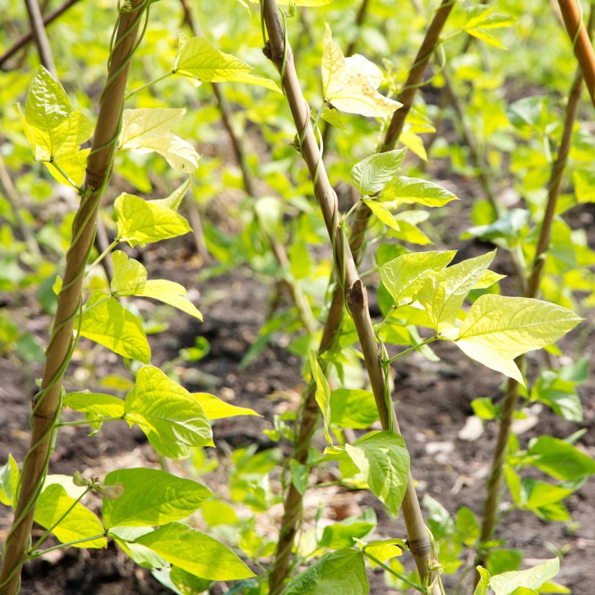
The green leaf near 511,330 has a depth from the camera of ninety centimetres.
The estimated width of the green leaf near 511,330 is seven centimetres.
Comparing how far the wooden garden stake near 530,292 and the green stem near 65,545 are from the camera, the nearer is the green stem.
